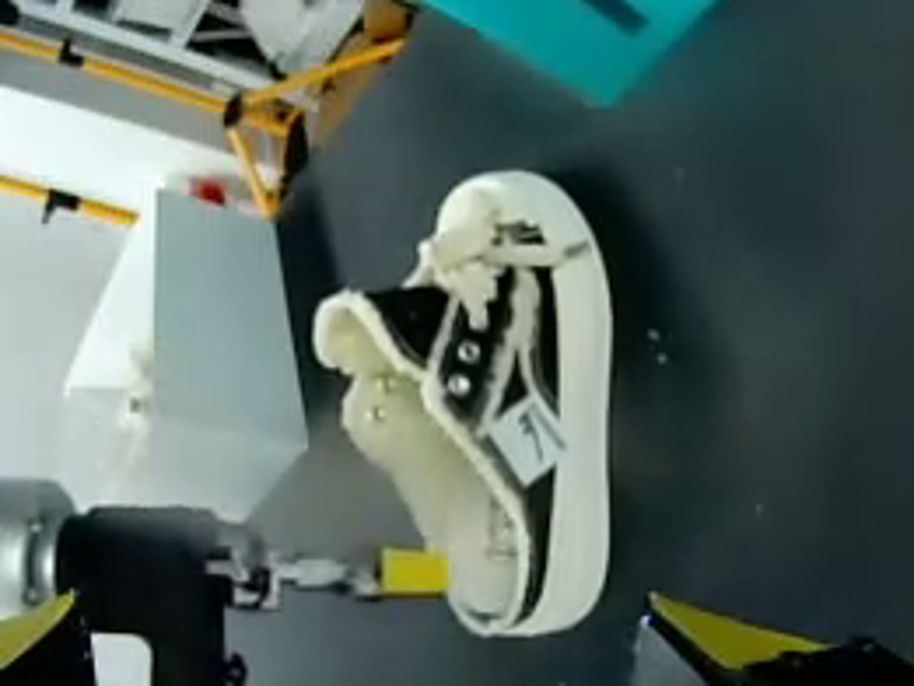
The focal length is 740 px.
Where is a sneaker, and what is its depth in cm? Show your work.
Pixel: (478, 365)
Edges: (434, 239), (580, 621)
Apparent size = √((580 - 434)² + (621 - 239)²) = 409 px
Real size ≈ 21.0 cm
Distance = focal length · real size / apparent size = 740 · 21.0 / 409 = 38.0 cm
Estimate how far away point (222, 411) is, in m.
0.602
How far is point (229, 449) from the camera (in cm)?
61.2
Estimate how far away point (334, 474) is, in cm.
58.9
